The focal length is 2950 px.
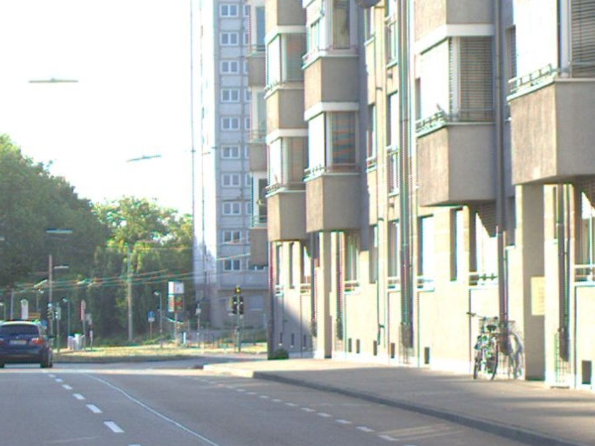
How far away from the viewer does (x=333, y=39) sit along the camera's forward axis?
78.8 meters

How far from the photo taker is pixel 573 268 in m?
45.1

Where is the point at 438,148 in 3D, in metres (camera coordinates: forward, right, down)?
(59.45, 2.82, -1.49)

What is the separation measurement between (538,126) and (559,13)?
2.00m

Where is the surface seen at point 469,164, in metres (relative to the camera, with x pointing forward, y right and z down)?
(49.67, 2.88, -0.97)

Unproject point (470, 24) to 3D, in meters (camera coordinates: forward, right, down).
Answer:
(49.34, 2.88, -3.29)

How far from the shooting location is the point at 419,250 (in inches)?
2502

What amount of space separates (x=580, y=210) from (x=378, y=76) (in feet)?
78.4

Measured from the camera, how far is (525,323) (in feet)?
159

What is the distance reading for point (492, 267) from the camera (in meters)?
52.8

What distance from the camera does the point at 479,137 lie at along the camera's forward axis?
49347mm

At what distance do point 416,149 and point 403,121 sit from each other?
5.41 feet

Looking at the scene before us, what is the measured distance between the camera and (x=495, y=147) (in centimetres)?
4936

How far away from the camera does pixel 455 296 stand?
2263 inches

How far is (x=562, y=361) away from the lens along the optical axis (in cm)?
4720
